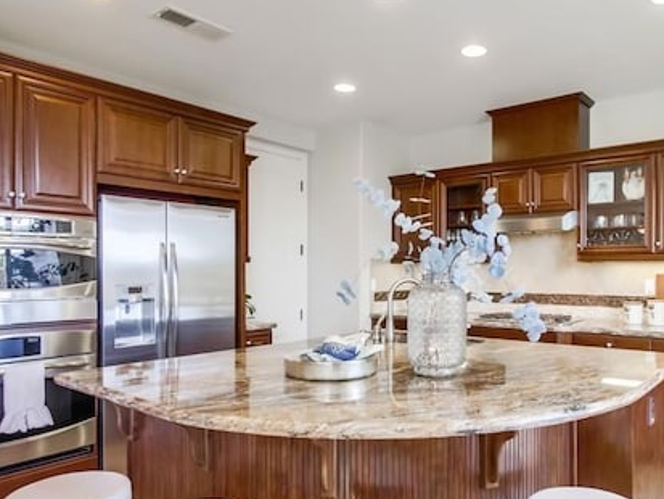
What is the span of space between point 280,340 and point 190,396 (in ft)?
11.9

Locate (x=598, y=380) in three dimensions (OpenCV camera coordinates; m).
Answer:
(0.83, 0.41, 1.60)

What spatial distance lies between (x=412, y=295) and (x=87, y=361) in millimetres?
2265

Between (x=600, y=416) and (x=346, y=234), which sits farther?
(x=346, y=234)

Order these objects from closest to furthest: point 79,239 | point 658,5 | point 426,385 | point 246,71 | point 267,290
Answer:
point 426,385, point 658,5, point 79,239, point 246,71, point 267,290

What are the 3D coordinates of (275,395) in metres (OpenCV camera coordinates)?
(-0.15, 0.41, 1.53)

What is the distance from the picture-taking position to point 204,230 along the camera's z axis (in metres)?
3.86

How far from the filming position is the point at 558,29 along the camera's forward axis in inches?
121

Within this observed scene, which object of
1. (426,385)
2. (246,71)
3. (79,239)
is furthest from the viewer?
(246,71)

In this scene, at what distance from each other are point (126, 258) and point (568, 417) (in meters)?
2.87

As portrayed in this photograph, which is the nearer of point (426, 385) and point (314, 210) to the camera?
point (426, 385)

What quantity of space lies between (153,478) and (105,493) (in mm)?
400

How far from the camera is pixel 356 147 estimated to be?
16.6 feet

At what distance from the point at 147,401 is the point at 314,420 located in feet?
1.62

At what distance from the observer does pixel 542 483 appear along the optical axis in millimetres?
1666

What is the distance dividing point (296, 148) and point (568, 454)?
408 cm

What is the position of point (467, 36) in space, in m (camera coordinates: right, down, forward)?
(0.79, -1.23, 3.20)

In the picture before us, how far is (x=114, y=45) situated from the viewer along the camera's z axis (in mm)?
3562

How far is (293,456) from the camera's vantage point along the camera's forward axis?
1583 mm

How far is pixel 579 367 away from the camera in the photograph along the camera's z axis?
186 centimetres

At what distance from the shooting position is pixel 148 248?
3.57m

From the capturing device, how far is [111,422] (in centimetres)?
331

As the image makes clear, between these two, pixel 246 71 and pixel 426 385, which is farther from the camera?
pixel 246 71
